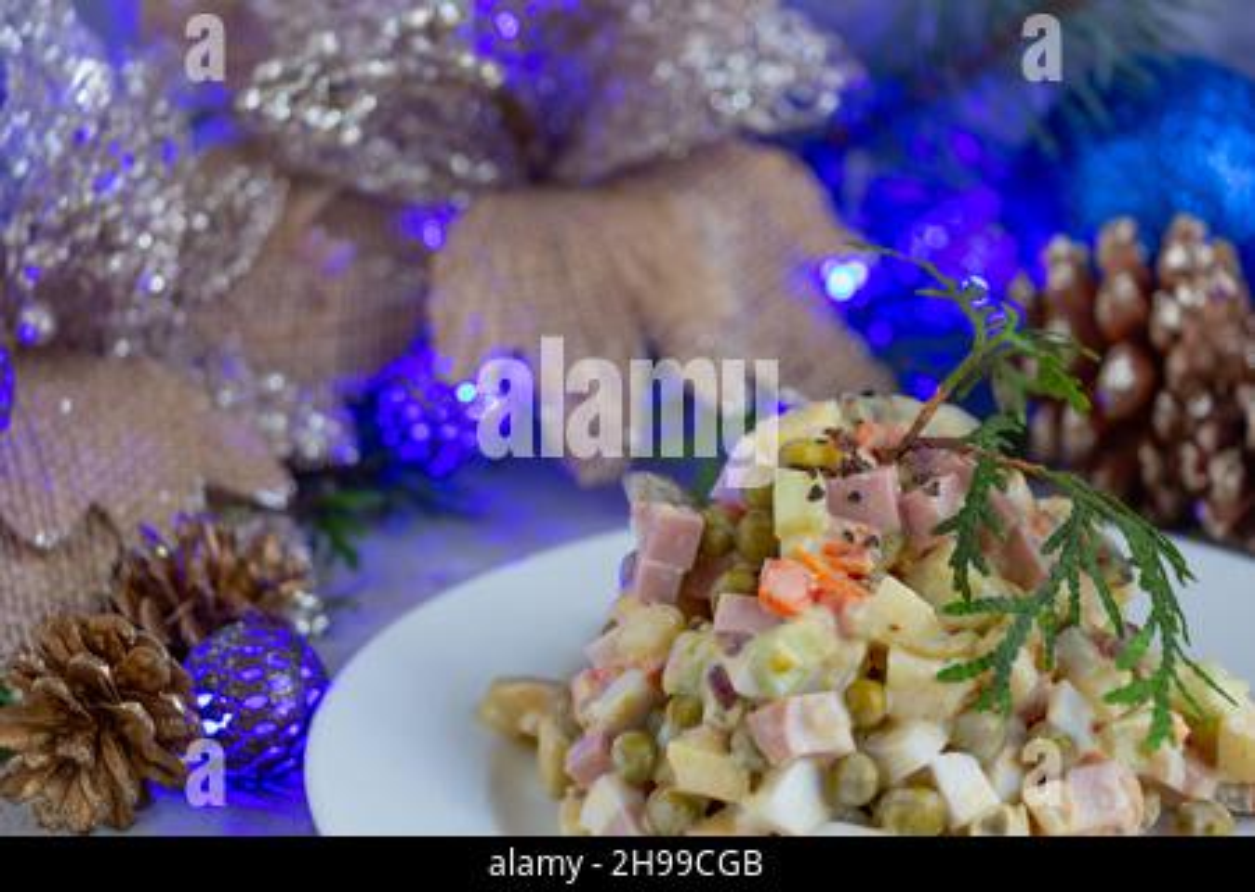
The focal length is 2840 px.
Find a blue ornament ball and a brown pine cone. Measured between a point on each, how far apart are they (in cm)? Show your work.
Blue ornament ball: pixel (257, 695), depth ≈ 49.0 cm
Brown pine cone: pixel (213, 581), depth ≈ 53.7 cm
Difference across the image ≈ 2.3 cm
Depth difference = 53.7 − 49.0 = 4.7 cm
Distance = √(difference across the image² + depth difference²) = √(2.3² + 4.7²) = 5.2 cm
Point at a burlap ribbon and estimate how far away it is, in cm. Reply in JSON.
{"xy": [653, 271], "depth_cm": 62.4}
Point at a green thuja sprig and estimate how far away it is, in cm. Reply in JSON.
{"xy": [1069, 542], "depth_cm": 44.6}
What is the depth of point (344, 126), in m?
0.612
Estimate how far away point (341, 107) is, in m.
0.611
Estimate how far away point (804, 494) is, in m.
0.457
